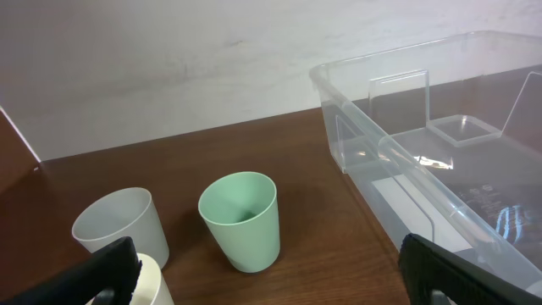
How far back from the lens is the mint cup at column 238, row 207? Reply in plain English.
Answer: Close to 31.2 cm.
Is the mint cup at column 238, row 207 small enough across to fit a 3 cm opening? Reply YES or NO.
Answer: NO.
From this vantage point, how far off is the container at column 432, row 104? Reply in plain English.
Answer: The depth is 44.4 cm.
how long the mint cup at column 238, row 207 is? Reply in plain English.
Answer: close to 10.1 cm
